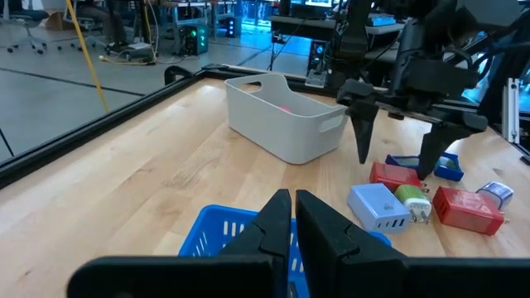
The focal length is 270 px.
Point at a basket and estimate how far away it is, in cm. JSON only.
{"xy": [287, 122], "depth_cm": 37.9}
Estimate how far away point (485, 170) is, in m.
0.45
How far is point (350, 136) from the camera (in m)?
0.52
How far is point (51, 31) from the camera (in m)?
4.53
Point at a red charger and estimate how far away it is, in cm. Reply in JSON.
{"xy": [468, 211], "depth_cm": 30.9}
